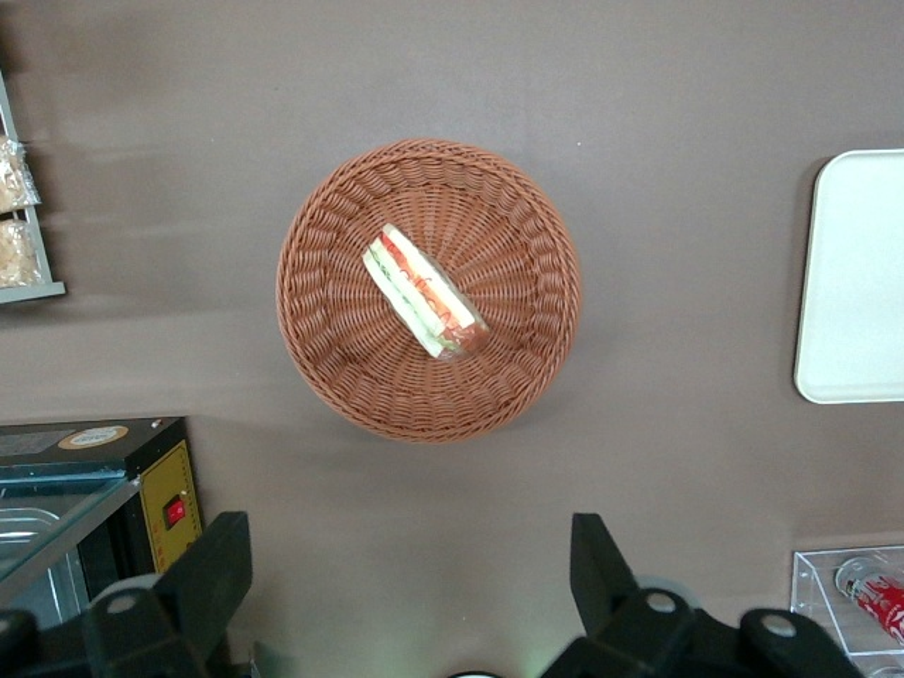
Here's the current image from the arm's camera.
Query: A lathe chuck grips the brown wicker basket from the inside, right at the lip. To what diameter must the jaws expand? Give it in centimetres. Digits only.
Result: 27
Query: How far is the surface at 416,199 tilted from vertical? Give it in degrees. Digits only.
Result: 89
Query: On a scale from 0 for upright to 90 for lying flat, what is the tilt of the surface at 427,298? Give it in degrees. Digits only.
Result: 48
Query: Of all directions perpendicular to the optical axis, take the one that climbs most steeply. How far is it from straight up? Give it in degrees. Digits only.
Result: 78
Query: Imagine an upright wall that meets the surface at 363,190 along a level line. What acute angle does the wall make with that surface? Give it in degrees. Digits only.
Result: 32
